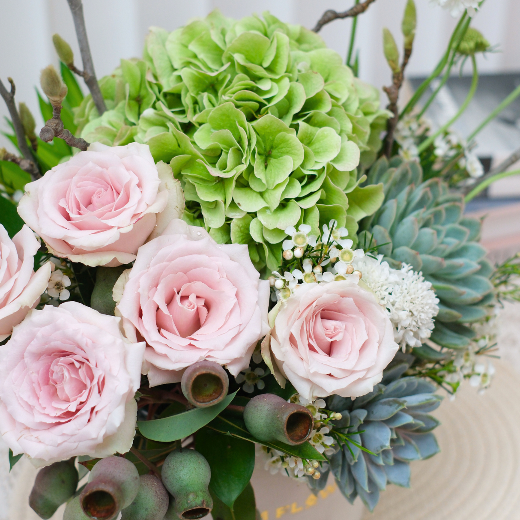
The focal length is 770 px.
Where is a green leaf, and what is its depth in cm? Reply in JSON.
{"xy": [243, 433], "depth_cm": 31.0}
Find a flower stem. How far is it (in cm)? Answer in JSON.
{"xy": [438, 67], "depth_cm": 40.9}
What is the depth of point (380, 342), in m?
0.311
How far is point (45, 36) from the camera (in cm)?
53.3
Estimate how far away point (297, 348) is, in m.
0.309
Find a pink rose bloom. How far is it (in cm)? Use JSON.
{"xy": [193, 303], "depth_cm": 30.6}
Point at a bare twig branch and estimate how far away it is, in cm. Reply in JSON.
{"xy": [393, 103], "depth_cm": 39.9}
